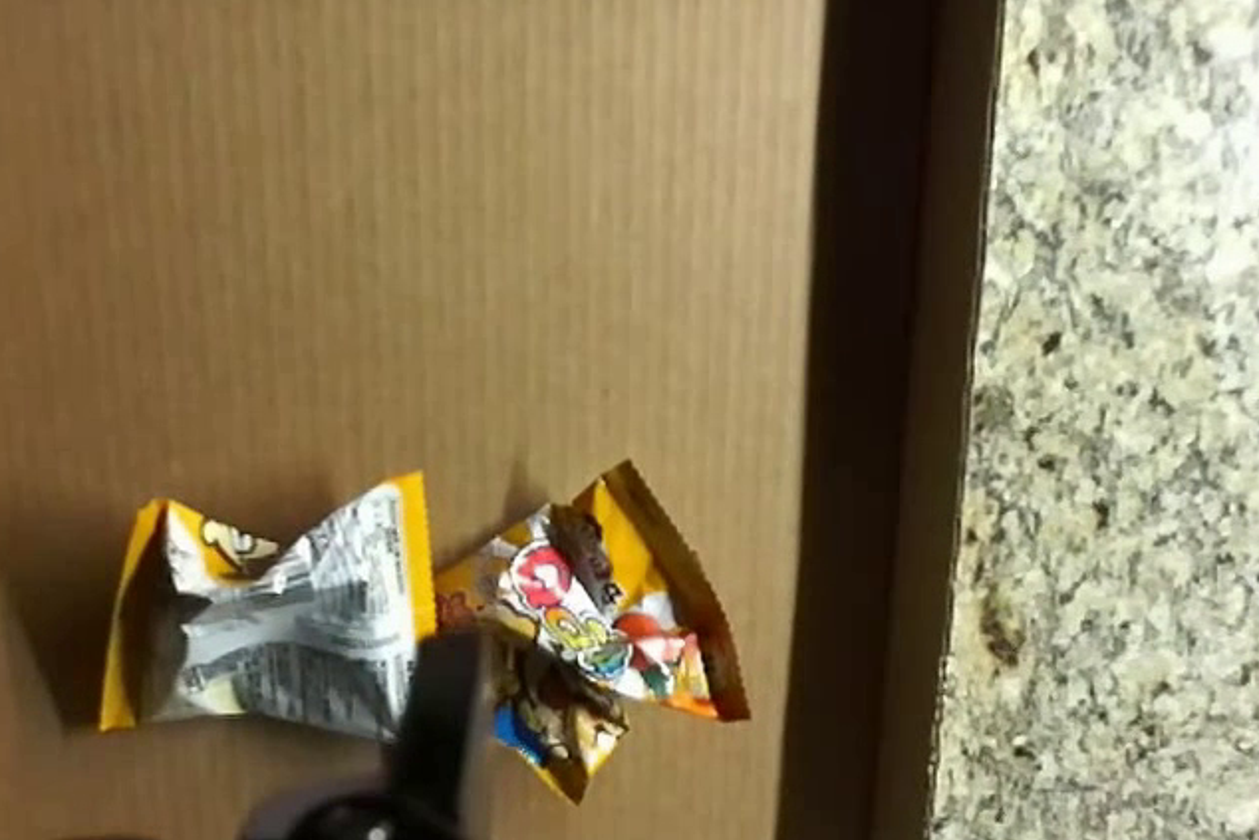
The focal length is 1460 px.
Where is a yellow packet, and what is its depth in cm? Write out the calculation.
Pixel: (265, 626)
Edges: (115, 597), (433, 606)
Span in the image = sqrt((433 - 115)^2 + (606 - 597)^2) = 318 px
Actual span: about 9.7 cm
Distance = focal length * actual span / span in the image = 1460 * 9.7 / 318 = 44.5 cm
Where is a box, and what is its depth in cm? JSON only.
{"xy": [352, 155], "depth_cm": 42.9}
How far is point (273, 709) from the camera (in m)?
0.470
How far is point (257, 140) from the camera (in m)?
0.423
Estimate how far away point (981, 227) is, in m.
0.428
